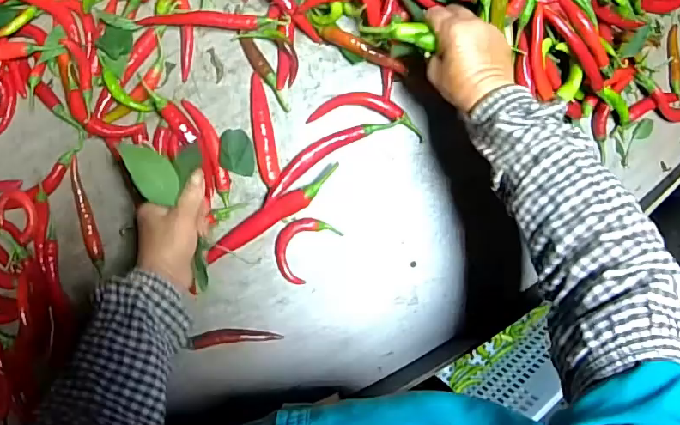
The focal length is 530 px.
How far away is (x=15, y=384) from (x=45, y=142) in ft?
1.026

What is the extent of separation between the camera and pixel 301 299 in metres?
0.597

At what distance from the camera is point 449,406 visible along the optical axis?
1.113ft

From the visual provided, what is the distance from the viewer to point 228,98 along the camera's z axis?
585 millimetres

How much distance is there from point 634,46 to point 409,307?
393mm

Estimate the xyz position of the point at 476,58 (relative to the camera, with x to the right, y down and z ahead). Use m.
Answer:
(0.126, -0.132, 0.449)

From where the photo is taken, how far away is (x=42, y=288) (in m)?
0.543

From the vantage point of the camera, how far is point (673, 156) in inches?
24.28

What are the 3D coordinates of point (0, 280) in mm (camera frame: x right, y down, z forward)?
(-410, 100, 555)

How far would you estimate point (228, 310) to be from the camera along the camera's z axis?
0.591 m

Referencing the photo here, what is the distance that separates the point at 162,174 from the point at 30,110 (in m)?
0.247

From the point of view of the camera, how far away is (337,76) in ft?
1.946

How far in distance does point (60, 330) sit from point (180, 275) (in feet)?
0.782

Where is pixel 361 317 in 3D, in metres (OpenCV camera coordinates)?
(0.028, 0.121, 0.604)

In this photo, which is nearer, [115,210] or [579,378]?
[579,378]

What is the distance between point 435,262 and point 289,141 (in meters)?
0.217

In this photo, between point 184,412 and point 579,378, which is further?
point 184,412

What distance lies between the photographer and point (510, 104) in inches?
16.92

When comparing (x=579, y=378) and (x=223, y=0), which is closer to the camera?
(x=579, y=378)

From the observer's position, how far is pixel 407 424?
0.315m

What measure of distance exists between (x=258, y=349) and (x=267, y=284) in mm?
78
